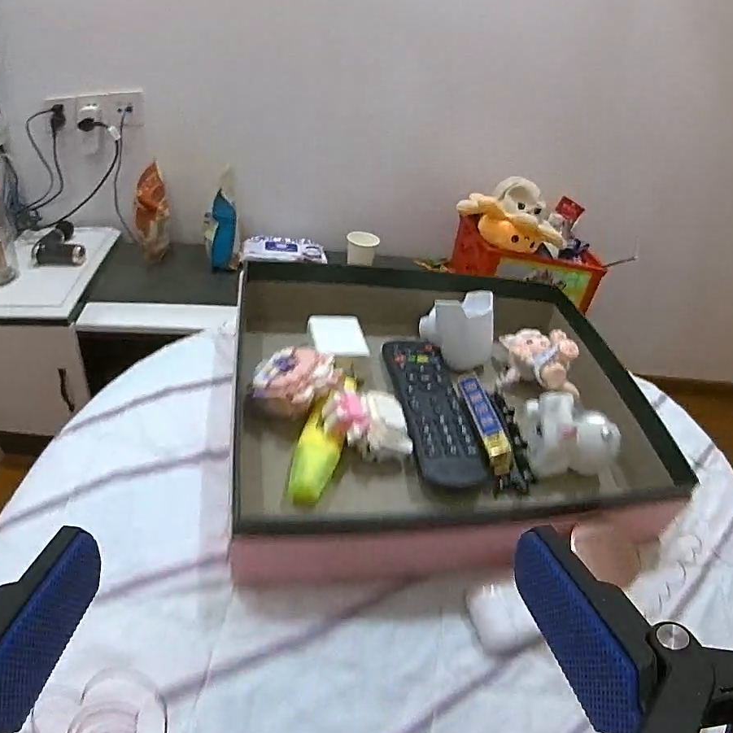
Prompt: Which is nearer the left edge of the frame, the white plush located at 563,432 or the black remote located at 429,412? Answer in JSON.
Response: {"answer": "the black remote"}

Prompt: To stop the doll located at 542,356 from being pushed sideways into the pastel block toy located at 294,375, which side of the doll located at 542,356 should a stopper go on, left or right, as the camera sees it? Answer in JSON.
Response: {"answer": "left"}

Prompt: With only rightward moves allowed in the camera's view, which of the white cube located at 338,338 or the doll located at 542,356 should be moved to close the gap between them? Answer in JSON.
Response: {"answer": "the white cube"}

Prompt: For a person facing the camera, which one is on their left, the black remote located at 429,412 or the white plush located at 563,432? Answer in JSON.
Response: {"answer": "the white plush"}

